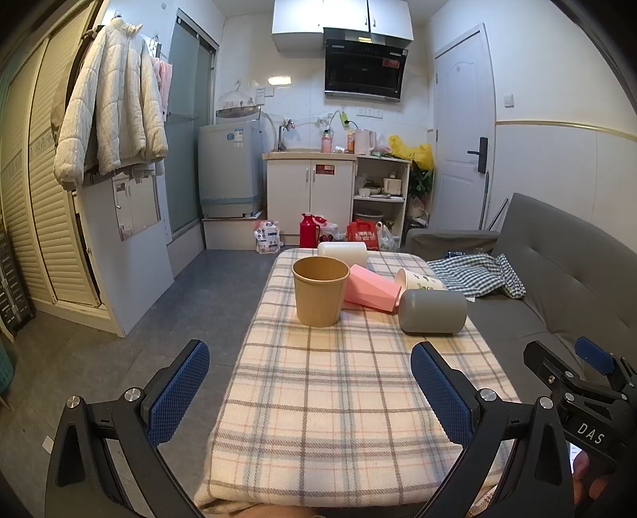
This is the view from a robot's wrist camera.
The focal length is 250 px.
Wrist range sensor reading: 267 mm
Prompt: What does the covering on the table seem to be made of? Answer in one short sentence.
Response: It seems to be made of woven fabric.

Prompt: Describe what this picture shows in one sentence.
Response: Robot or hand-held grippers reach toward a table with a plaid cover and several cups on it, in a small room with a grey sofa, a kitchenette and jackets hanging on the left.

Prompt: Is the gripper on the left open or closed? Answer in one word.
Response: Open

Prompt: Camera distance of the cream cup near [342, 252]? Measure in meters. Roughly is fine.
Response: It's roughly 0.50 metres from the lens.

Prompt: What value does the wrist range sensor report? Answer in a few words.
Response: 267 mm

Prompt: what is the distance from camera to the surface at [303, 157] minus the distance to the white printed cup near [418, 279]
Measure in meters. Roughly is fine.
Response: The surface at [303, 157] is 1.38 metres farther back.

